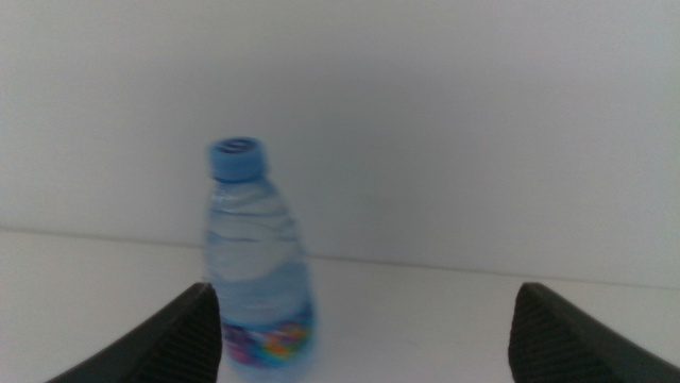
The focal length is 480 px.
**Question:** Which is further off, point (x=558, y=302) or point (x=261, y=329)?
**Answer:** Point (x=261, y=329)

**Question:** Estimate the distance that separates point (x=664, y=72) and point (x=51, y=80). No need to be exact. Don't use digits.
**Answer:** Forty-seven centimetres

**Question:** camera to point (x=664, y=72) distance pls
No need to be exact. Don't use digits.
**Answer:** Thirty-two centimetres

**Question:** How far is point (x=51, y=80) from me, looking through this camera? No need to be exact. Don't use digits.
**Answer:** Forty-one centimetres

**Question:** For this image, determine the depth of point (x=670, y=185). No need to be exact. Don't use digits.
**Answer:** Thirty-six centimetres

